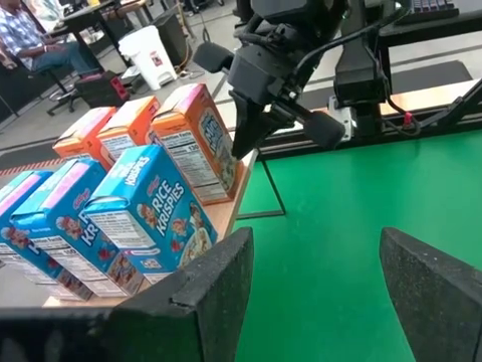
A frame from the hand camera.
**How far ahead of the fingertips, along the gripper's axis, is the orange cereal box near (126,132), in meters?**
about 0.24 m

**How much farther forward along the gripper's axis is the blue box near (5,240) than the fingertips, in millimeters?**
about 142 mm

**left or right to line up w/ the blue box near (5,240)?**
left

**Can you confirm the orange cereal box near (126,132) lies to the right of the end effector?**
no

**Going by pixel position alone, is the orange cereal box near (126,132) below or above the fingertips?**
above

